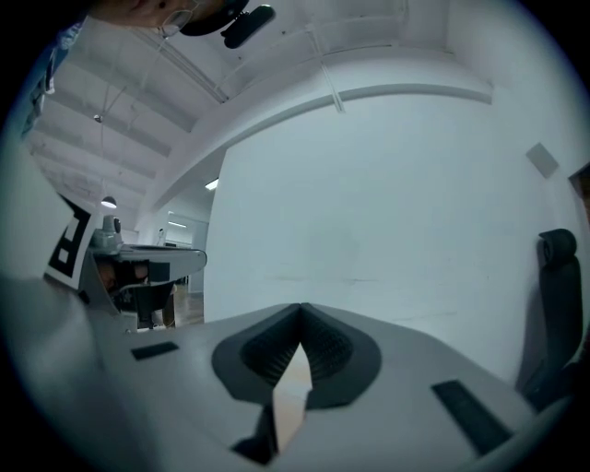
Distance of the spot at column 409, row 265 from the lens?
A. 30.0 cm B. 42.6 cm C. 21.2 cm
B
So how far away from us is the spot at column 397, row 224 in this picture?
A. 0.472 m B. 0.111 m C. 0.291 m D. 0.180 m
A
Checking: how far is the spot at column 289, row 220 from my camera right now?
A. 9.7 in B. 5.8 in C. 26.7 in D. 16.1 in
C
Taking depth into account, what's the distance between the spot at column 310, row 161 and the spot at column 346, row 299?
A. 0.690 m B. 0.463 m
A
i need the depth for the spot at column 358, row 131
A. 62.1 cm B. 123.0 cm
A
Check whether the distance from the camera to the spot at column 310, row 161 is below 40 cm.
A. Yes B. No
B
